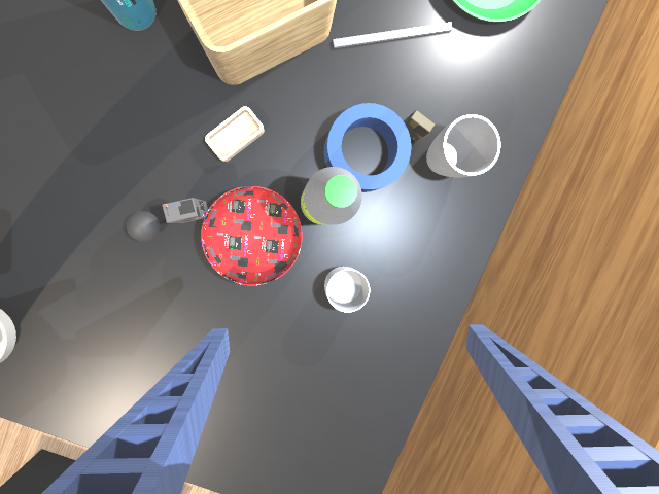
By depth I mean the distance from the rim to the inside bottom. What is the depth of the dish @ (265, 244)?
0.032 meters.

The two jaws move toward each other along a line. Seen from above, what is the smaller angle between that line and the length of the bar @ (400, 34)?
10°.

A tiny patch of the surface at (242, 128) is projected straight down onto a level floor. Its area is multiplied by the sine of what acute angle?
90°.

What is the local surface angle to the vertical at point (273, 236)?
90°.

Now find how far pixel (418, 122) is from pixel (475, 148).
0.092 meters.

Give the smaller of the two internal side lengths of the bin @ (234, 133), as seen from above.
0.032 meters.

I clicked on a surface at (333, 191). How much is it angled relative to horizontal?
0°.

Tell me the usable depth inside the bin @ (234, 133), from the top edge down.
0.011 meters.

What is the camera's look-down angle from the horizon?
83°.

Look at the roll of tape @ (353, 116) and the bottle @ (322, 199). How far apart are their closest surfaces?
0.005 meters.

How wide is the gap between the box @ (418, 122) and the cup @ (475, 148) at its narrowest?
0.011 meters.

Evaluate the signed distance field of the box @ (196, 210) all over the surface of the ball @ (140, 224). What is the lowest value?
0.026 meters.

